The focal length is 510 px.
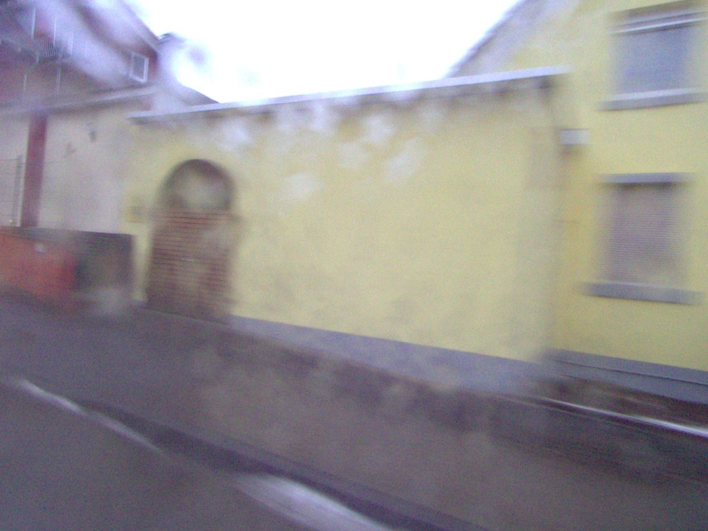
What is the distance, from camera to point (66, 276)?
8.36 m

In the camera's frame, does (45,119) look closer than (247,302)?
No

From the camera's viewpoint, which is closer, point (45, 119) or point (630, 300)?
point (630, 300)

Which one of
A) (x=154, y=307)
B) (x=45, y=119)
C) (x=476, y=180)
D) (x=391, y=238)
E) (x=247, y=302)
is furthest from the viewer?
(x=45, y=119)

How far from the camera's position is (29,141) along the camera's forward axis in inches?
467

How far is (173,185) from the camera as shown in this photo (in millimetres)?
9354

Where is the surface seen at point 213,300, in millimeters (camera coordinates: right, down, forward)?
(-2331, 562, 8398)

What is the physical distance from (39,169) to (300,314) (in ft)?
27.6

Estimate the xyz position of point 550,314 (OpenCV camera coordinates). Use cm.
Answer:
(268, 65, 698)

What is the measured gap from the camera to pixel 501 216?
6.33 meters

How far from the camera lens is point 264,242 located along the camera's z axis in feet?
26.3

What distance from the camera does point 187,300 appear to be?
28.6 ft

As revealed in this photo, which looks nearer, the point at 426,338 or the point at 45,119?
the point at 426,338

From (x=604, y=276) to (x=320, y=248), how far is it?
164 inches

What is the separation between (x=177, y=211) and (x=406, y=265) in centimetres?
445

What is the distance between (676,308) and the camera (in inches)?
272

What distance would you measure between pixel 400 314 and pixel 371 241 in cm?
107

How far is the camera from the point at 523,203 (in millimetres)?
6194

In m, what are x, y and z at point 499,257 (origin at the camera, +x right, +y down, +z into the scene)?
(1.81, -0.09, 6.31)

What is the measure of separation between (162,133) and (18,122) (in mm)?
6106

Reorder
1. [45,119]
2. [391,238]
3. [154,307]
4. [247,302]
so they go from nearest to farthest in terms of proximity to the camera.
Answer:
[391,238] < [247,302] < [154,307] < [45,119]

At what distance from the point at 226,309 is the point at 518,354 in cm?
461

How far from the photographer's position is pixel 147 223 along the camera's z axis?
9.31 meters
